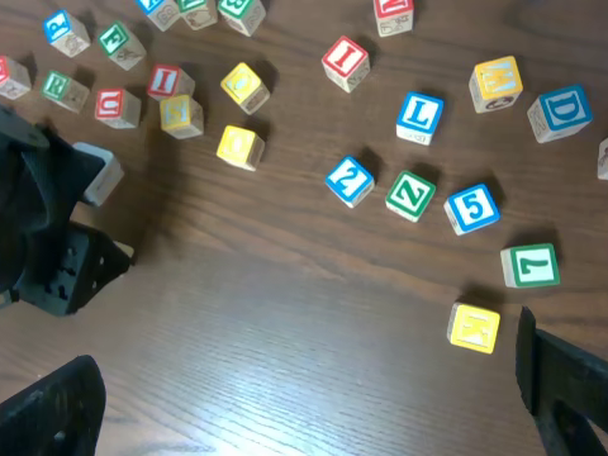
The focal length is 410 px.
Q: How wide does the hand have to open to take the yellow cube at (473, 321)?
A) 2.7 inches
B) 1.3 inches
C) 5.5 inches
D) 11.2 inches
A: B) 1.3 inches
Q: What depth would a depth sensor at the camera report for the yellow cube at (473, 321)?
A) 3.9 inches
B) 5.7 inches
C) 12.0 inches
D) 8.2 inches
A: C) 12.0 inches
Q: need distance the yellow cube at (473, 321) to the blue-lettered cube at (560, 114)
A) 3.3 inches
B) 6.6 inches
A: B) 6.6 inches
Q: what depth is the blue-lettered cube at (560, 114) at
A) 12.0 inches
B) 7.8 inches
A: A) 12.0 inches
